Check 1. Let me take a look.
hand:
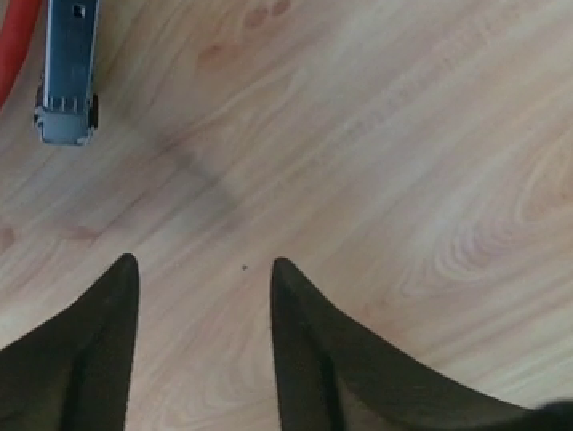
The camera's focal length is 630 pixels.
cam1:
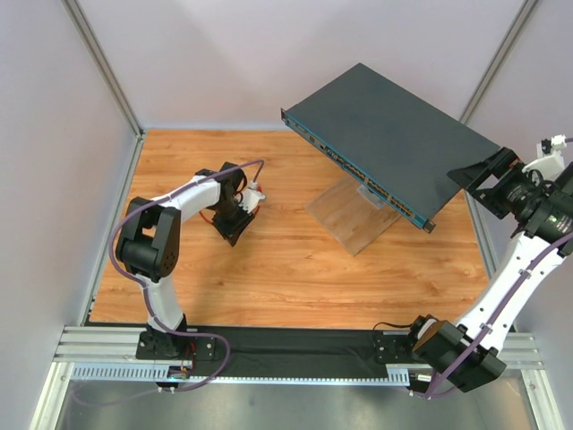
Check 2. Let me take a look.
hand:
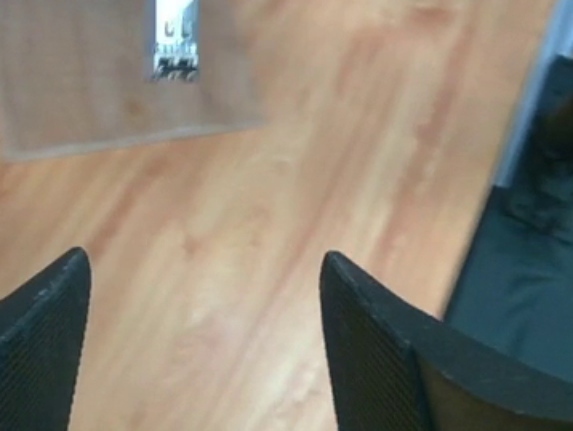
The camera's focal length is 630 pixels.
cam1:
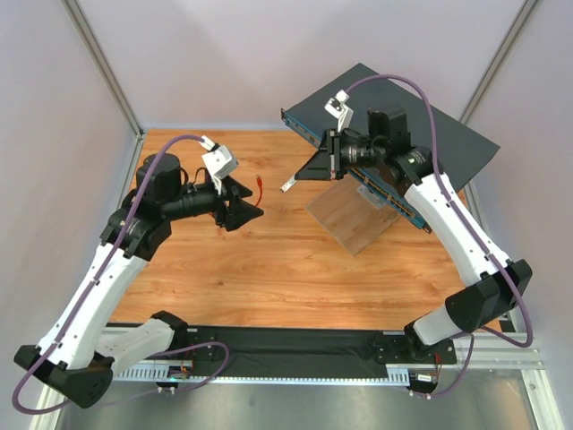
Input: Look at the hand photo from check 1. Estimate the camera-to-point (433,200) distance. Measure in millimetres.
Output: 170 millimetres.
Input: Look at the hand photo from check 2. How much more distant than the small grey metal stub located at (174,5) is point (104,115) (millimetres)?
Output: 341 millimetres.
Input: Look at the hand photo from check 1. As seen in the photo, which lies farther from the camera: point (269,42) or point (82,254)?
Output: Point (82,254).
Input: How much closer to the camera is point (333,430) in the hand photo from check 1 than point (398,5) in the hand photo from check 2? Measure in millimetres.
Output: 569 millimetres.
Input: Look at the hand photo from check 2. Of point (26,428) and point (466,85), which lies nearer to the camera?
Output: Point (26,428).
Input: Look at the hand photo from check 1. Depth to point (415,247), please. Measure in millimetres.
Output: 183 millimetres.
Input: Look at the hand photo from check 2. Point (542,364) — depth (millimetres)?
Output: 530 millimetres.
